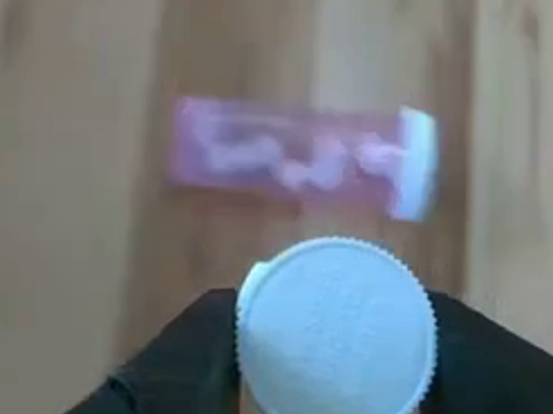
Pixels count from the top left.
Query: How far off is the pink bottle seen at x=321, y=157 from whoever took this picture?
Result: 19 cm
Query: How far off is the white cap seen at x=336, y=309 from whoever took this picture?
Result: 10 cm
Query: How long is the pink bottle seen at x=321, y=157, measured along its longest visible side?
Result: 7 cm
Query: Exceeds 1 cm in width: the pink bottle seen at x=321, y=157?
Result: yes
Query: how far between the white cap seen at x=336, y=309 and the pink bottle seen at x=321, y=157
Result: 10 cm
